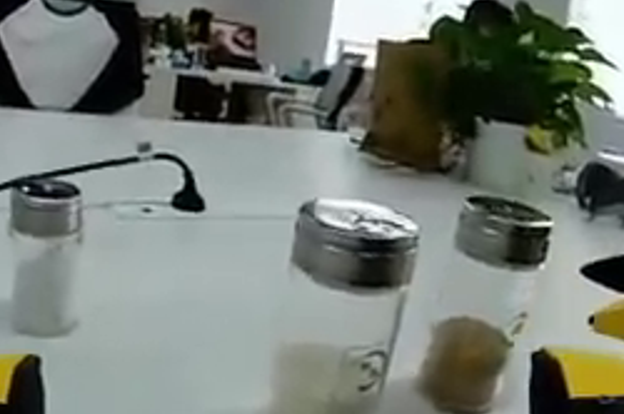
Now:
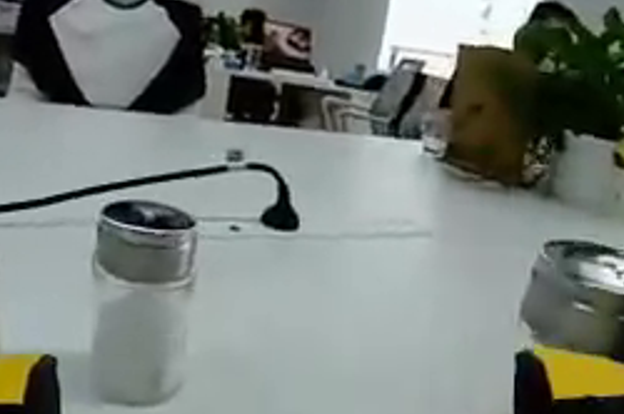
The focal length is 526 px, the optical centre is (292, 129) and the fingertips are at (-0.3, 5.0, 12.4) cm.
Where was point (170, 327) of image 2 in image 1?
[65, 273]
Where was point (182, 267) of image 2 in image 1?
[71, 224]
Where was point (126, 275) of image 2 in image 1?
[29, 232]
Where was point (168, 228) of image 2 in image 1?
[62, 197]
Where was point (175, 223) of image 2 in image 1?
[66, 193]
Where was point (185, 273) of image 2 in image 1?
[75, 229]
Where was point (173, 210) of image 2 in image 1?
[66, 184]
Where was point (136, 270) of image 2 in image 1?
[36, 228]
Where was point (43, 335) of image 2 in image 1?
out of view
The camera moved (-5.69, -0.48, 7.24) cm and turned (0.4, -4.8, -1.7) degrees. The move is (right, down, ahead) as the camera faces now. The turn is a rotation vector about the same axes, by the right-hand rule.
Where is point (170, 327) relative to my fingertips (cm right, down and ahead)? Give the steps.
Same point in image 1: (65, 273)
Lens distortion: significant, but it mostly cancels in the depth
With the camera's turn undone = (65, 273) rotated by (-0.4, 4.8, 1.7) degrees = (111, 266)
Shift in y = 266 − 327 = -61 px
Pixels from centre = 266 − 129 = 137 px
Depth = (focal length × move down − pixels from centre × move ahead) ÷ shift = (526 × (-0.48) − 137 × 7.24) ÷ (-61) = (-252.48 − 991.88) ÷ (-61) = -1244.36 ÷ (-61) = 20.4 cm
Right of the camera ≈ -5.1 cm
Down from the camera ≈ 8.2 cm
Offset = (right, down, depth) − fingertips = (-5.1, 8.2, 20.4) − (-0.3, 5.0, 12.4) = (-4.8, 3.2, 8.0) cm
If I closed now, would that point be between the fingertips? no
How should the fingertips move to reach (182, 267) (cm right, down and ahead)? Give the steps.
Same point in image 1: (71, 224)
Lens distortion: too large to triangulate
Depth by eye ≈ 20.9 cm
Right of the camera ≈ -4.6 cm
Down from the camera ≈ 5.7 cm
Offset = (right, down, depth) − fingertips = (-4.6, 5.7, 20.9) − (-0.3, 5.0, 12.4) = (-4.3, 0.7, 8.5) cm
If I closed now, would that point be between the fingertips? no
